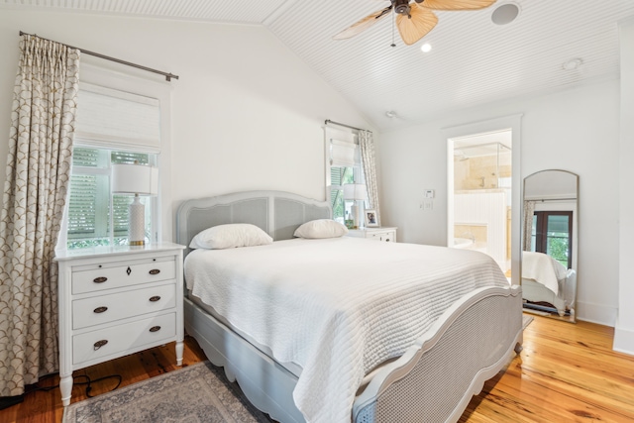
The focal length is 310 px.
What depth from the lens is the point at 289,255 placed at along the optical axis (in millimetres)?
2273

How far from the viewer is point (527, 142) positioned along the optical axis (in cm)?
343

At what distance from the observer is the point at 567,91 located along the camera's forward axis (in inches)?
125

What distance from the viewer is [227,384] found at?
1978mm

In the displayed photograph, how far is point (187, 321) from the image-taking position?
2.54 metres

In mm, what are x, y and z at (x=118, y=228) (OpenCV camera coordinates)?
(-1645, 140, 2588)

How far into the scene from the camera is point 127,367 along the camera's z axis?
7.32ft

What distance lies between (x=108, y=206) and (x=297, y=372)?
2130 mm

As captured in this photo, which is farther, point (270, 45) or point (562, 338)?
point (270, 45)

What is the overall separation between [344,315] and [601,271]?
3.24 meters

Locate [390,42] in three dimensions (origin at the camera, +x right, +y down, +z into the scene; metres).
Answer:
(0.76, -1.75, 3.23)

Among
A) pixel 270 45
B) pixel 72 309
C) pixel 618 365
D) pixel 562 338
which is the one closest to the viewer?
pixel 72 309

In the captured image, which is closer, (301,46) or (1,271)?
(1,271)

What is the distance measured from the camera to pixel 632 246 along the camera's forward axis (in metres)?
2.44

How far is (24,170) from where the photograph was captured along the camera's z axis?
1949 millimetres

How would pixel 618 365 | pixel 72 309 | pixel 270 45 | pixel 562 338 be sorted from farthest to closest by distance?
pixel 270 45, pixel 562 338, pixel 618 365, pixel 72 309

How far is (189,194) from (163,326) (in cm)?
124

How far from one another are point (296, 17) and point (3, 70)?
2474 mm

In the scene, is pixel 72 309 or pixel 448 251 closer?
pixel 72 309

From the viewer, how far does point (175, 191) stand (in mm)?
2855

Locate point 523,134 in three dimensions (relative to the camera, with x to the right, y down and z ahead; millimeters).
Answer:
(2286, -855, 3457)

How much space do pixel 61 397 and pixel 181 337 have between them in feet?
2.26

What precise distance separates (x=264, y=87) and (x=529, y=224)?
3296 mm
